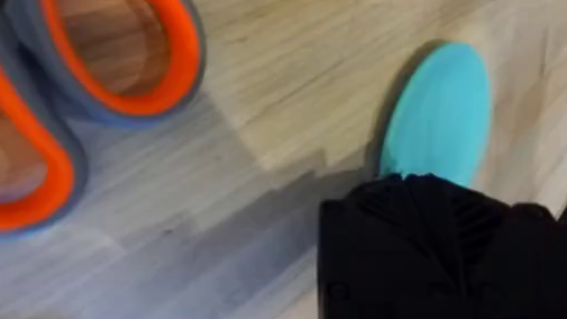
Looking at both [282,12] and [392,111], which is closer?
[282,12]

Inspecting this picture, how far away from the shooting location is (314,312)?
0.205m

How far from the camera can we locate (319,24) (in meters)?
0.154

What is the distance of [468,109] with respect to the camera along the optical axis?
250 millimetres

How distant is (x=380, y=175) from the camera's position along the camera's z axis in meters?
0.206

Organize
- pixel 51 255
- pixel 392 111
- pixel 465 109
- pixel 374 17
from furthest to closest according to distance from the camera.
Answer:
pixel 465 109, pixel 392 111, pixel 374 17, pixel 51 255

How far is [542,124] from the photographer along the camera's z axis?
401 millimetres

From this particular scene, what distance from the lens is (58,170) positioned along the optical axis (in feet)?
0.311

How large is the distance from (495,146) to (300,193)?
22.5 centimetres

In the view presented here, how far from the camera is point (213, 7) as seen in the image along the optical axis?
123 mm

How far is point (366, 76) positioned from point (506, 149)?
22.9 cm

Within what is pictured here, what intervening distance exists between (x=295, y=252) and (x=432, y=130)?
10.8 centimetres

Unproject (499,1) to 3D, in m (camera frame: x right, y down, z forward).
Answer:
(0.140, -0.102, 0.256)

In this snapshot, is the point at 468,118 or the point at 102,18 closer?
the point at 102,18

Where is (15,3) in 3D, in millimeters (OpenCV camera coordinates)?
(-52, -30, 83)

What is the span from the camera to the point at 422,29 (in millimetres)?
203

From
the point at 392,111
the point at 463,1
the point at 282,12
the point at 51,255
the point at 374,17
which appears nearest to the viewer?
the point at 51,255

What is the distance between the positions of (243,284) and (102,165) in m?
0.077

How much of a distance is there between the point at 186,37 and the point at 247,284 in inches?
3.97

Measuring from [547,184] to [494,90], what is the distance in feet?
0.903

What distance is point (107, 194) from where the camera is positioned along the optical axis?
0.385ft

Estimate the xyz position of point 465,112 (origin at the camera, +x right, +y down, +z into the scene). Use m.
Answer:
(0.113, -0.029, 0.248)
